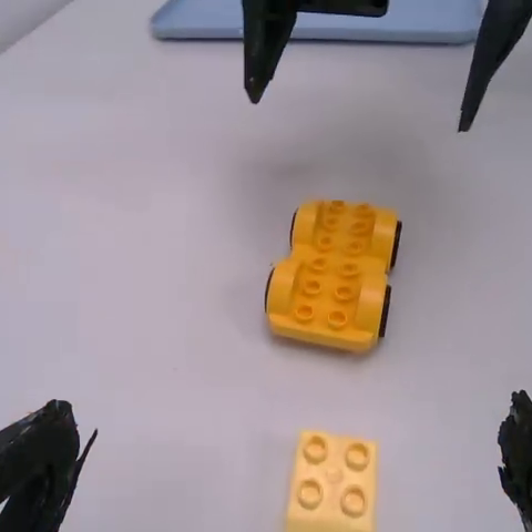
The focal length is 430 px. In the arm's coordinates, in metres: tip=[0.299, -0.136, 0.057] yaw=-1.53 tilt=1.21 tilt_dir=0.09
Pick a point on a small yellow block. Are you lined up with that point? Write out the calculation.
Small yellow block: pixel (333, 488)
Spot straight below the gripper: (315, 516)
Error right in the picture ~ 0.007 m
Error up in the picture ~ 0.010 m
Picture right, in the arm's axes = (cos(yaw), sin(yaw)) = (cos(-1.53), sin(-1.53)) = (0.041, -0.999)
Picture up, in the arm's axes = (-sin(yaw), cos(yaw)) = (0.999, 0.041)
Move = error right * picture right + error up * picture up = 0.007 * (0.041, -0.999) + 0.010 * (0.999, 0.041) = (0.010, -0.007) m
Goal = tip + move = (0.299, -0.136) + (0.010, -0.007) = (0.309, -0.143) m
Distance to move = sqrt(0.010**2 + (-0.007)**2) = 0.012 m
Lined up (within 0.02 m)? 0.012 < 0.02, so yes
